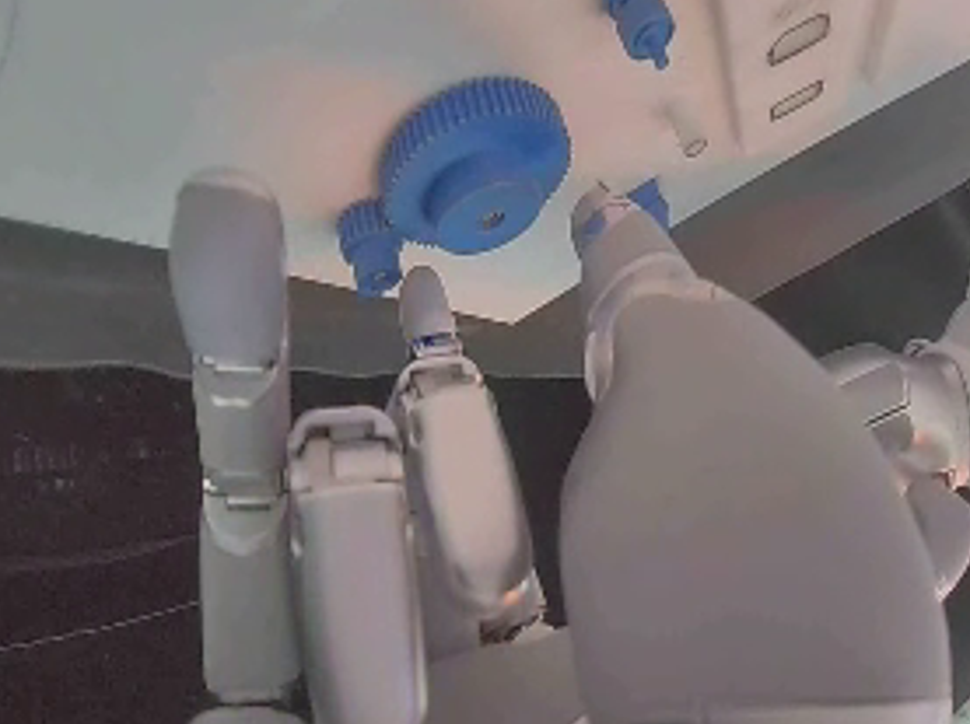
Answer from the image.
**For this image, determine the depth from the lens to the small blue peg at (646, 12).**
10.4 cm

